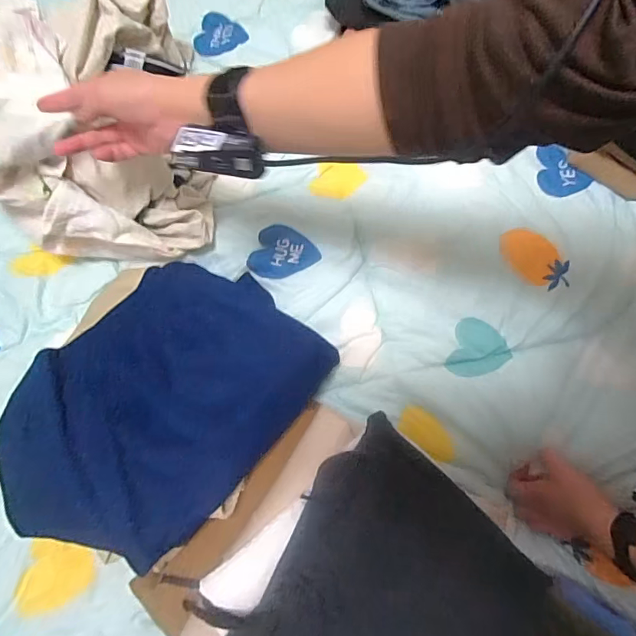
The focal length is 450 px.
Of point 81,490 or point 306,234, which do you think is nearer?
point 81,490

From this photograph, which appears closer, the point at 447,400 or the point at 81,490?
the point at 81,490

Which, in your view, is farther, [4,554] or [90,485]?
[4,554]

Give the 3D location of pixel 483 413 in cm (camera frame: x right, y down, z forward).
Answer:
(20.8, 11.4, 56.5)

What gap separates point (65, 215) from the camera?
1.638ft

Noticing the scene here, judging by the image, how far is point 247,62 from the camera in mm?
675

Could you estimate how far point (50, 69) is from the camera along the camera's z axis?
469 mm

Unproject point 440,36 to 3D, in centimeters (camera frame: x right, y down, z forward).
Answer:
(7.7, -17.6, 25.5)

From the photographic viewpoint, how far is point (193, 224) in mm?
546

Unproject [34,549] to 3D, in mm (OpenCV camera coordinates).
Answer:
(-301, 240, 536)

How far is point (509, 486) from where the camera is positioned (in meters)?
0.58

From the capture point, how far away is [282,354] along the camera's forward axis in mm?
510

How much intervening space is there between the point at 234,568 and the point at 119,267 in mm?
380

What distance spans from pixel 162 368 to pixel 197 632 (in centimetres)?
23.6

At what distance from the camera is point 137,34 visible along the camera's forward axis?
0.54 m

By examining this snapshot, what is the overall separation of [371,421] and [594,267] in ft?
1.18

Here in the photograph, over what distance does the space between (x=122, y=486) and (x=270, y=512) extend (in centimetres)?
14.1

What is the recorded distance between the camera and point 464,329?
563 mm

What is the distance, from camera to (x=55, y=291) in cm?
60.1

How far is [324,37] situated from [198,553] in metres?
0.71

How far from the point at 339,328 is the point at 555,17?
1.370ft

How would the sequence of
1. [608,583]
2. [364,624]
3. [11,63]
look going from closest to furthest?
1. [364,624]
2. [11,63]
3. [608,583]

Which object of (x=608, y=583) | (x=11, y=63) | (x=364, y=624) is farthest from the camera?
(x=608, y=583)
